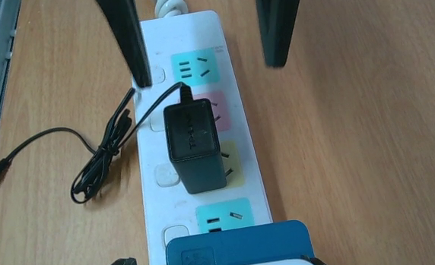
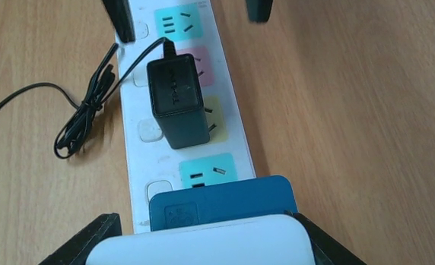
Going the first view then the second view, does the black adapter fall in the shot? No
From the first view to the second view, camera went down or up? Down
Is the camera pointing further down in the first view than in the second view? No
